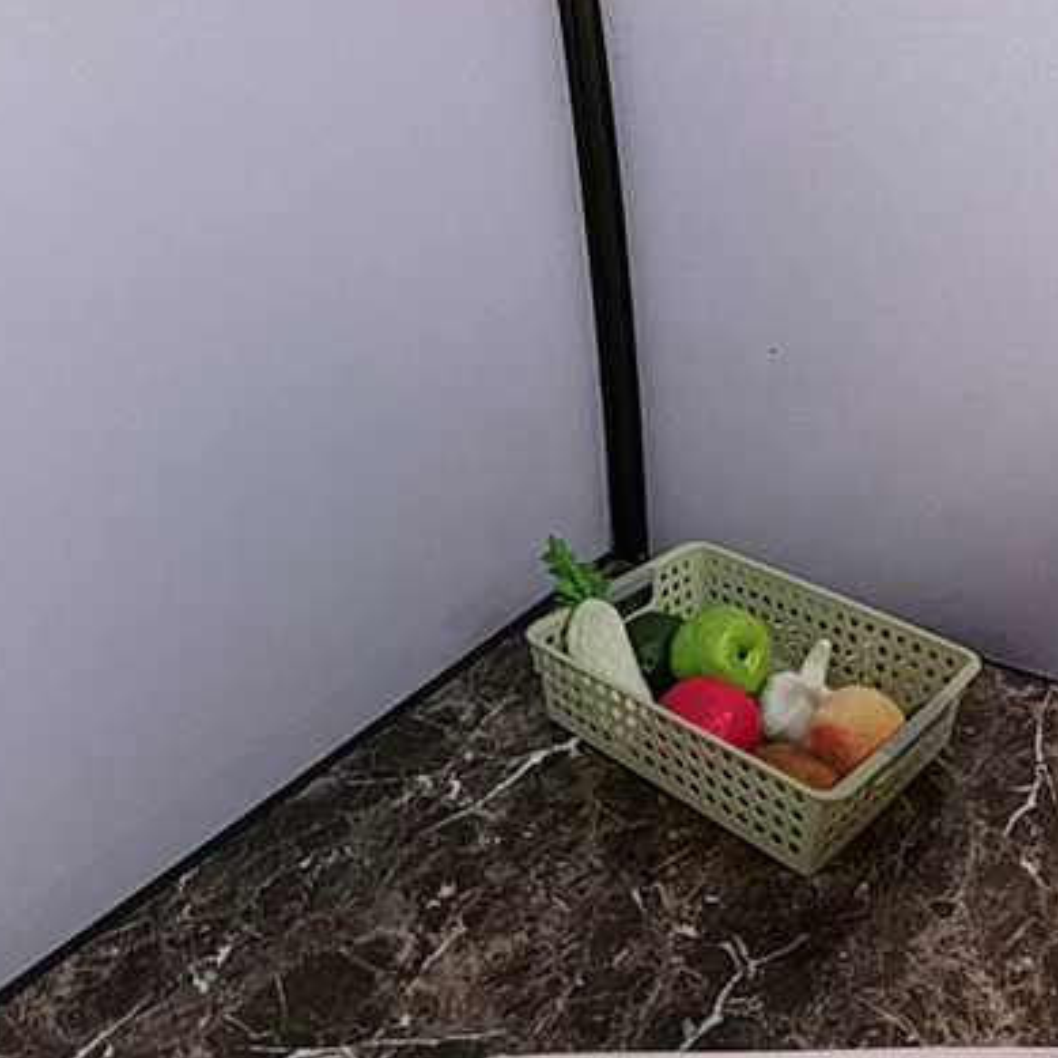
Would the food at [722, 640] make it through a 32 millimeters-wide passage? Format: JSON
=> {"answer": false}
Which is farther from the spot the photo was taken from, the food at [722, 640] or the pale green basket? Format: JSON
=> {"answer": "food"}
